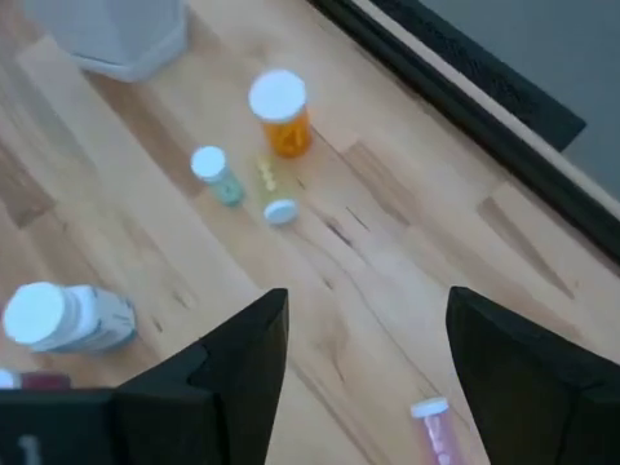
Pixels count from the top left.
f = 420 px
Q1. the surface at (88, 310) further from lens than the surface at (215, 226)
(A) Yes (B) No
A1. B

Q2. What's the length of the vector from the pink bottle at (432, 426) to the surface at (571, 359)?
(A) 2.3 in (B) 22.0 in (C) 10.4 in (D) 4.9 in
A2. C

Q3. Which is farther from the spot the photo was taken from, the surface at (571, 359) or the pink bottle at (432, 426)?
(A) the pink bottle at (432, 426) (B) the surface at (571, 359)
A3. A

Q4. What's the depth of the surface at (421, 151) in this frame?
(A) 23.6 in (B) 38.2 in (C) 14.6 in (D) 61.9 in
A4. C

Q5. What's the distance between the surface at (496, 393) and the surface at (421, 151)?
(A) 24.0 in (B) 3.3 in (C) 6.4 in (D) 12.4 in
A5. D

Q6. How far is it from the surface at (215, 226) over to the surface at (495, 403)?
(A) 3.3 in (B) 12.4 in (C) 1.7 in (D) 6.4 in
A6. B

